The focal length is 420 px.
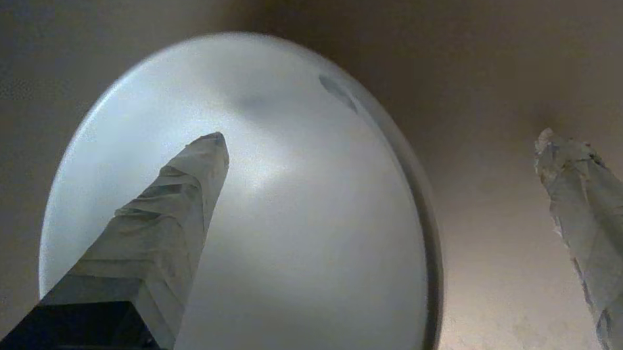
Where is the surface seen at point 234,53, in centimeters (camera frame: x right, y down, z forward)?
(-2.1, -3.4, 12.0)

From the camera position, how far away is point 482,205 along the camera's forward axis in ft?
0.456

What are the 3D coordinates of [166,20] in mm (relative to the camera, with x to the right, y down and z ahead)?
(-67, -72, 204)

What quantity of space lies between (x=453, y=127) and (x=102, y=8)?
186mm

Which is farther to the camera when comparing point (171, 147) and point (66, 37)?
point (66, 37)

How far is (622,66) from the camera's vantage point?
0.400ft

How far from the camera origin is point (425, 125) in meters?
0.149

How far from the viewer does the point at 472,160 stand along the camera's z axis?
142mm

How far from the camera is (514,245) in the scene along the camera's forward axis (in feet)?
0.438

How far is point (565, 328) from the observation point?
0.409 ft

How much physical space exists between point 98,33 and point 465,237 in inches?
7.97

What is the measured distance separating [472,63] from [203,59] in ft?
0.292

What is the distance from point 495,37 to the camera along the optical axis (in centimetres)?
14.0

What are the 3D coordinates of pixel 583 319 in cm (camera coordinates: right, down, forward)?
(8.4, 4.5, 12.3)

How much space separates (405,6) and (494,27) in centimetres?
3.3

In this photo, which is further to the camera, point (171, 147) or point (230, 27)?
point (230, 27)

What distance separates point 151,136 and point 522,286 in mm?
128

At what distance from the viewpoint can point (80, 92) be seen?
0.226 meters

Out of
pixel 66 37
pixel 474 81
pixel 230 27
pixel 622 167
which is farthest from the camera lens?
pixel 66 37

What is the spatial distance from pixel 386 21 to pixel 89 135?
0.108 metres

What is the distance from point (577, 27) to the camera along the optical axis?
128 mm

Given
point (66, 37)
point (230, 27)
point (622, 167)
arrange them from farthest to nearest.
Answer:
1. point (66, 37)
2. point (230, 27)
3. point (622, 167)

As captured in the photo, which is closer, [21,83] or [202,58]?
[202,58]
